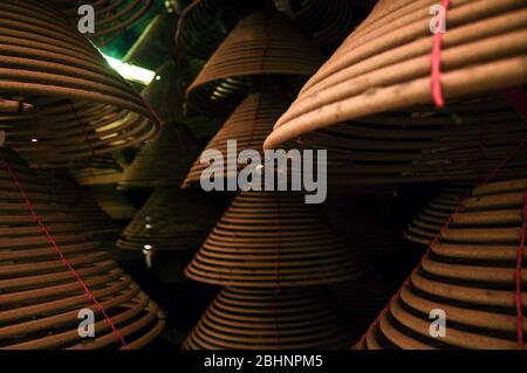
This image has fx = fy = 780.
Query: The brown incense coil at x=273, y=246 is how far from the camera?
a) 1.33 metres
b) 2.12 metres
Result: b
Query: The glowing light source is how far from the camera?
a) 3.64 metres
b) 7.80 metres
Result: a
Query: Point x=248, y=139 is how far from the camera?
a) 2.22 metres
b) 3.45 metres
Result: a
